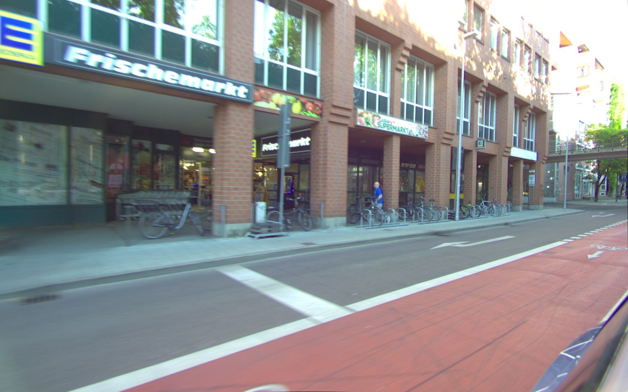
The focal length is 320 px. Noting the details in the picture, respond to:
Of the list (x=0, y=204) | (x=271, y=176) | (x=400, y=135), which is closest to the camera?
(x=0, y=204)

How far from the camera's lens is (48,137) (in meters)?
9.80

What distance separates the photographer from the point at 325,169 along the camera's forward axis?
11.3 metres

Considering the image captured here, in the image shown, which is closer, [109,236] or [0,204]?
[109,236]

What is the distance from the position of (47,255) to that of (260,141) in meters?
9.50

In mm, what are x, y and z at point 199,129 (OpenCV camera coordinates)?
(-4597, -2531, 13524)

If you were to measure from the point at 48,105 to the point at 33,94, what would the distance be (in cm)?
134

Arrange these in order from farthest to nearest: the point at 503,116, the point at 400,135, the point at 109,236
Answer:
1. the point at 503,116
2. the point at 400,135
3. the point at 109,236

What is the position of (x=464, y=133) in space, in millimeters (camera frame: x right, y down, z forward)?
(8449, -3099, 17765)

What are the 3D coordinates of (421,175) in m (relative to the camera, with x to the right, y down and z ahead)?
(7.64, -1.09, 22.26)

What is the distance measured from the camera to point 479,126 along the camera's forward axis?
19517 mm

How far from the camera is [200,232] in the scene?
9.63 m

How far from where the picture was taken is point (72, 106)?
9784 mm

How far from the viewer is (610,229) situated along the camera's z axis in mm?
13342

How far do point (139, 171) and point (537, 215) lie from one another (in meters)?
21.5

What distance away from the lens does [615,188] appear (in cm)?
5407

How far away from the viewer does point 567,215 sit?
68.8 feet

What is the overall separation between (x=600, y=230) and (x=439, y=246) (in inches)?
363

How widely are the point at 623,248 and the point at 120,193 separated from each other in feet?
51.9

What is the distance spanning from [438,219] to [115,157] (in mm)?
13361

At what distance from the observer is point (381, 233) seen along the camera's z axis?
10.6m

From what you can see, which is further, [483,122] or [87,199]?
[483,122]

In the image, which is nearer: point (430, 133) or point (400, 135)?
point (400, 135)
